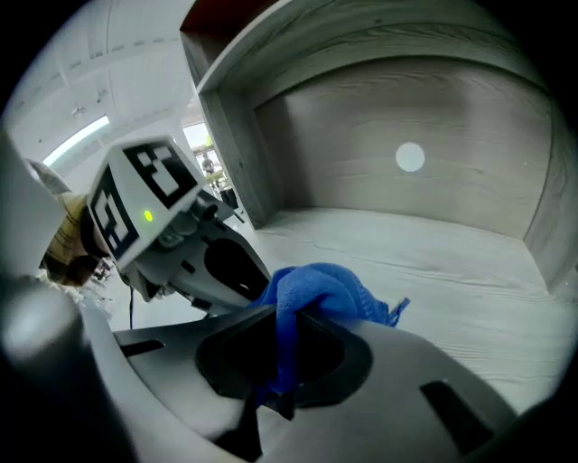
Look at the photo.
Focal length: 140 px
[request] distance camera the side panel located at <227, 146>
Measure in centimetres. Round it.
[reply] 24
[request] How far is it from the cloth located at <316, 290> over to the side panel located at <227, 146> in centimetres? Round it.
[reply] 31
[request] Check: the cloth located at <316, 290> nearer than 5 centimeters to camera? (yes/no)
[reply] No
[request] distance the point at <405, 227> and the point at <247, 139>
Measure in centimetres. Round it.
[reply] 38
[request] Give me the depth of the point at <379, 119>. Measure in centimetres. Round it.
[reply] 16
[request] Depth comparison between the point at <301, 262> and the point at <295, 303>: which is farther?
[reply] point at <301, 262>
